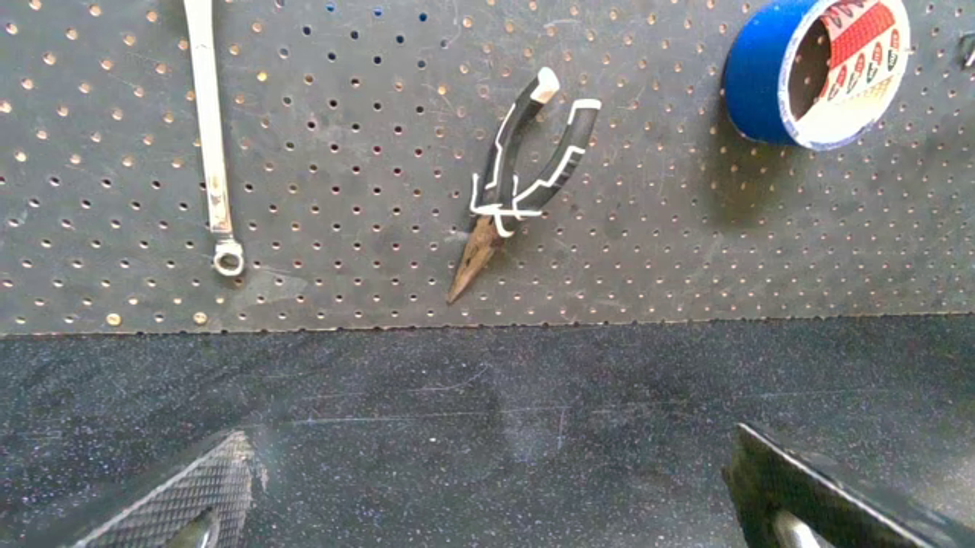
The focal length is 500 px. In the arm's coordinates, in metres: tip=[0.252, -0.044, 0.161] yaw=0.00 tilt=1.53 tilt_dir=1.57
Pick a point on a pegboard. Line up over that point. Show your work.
Pegboard: pixel (706, 226)
Spot straight below the gripper: below the picture
Gap right in the picture: about 0.165 m
Gap up in the picture: about 0.294 m
Picture right, in the arm's axes = (cos(yaw), sin(yaw)) = (cos(0.00), sin(0.00)) = (1.000, 0.000)
Picture up, in the arm's axes = (-sin(yaw), cos(yaw)) = (0.000, 1.000)
Move = gap right * picture right + gap up * picture up = 0.165 * (1.000, 0.000) + 0.294 * (0.000, 1.000) = (0.165, 0.294) m
Goal = tip + move = (0.252, -0.044) + (0.165, 0.294) = (0.417, 0.250) m
Length of the move = sqrt(0.165^2 + 0.294^2) = 0.337 m
Lined up before the move (within 0.02 m)? 0.337 >= 0.02, so no
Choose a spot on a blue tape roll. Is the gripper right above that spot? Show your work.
Blue tape roll: pixel (767, 44)
Spot straight below the gripper: below the picture
Gap right in the picture: about 0.150 m
Gap up in the picture: about 0.273 m
Picture right, in the arm's axes = (cos(yaw), sin(yaw)) = (cos(0.00), sin(0.00)) = (1.000, 0.000)
Picture up, in the arm's axes = (-sin(yaw), cos(yaw)) = (0.000, 1.000)
Move = gap right * picture right + gap up * picture up = 0.150 * (1.000, 0.000) + 0.273 * (0.000, 1.000) = (0.150, 0.273) m
Goal = tip + move = (0.252, -0.044) + (0.150, 0.273) = (0.402, 0.229) m
Length of the move = sqrt(0.150^2 + 0.273^2) = 0.311 m
Lined up (within 0.02 m)? 0.311 >= 0.02, so no
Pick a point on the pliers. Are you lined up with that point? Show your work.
Pliers: pixel (506, 203)
Spot straight below the gripper: below the picture
Gap right in the picture: about 0.008 m
Gap up in the picture: about 0.238 m
Picture right, in the arm's axes = (cos(yaw), sin(yaw)) = (cos(0.00), sin(0.00)) = (1.000, 0.000)
Picture up, in the arm's axes = (-sin(yaw), cos(yaw)) = (0.000, 1.000)
Move = gap right * picture right + gap up * picture up = 0.008 * (1.000, 0.000) + 0.238 * (0.000, 1.000) = (0.008, 0.238) m
Goal = tip + move = (0.252, -0.044) + (0.008, 0.238) = (0.260, 0.194) m
Length of the move = sqrt(0.008^2 + 0.238^2) = 0.238 m
Lined up (within 0.02 m)? 0.238 >= 0.02, so no
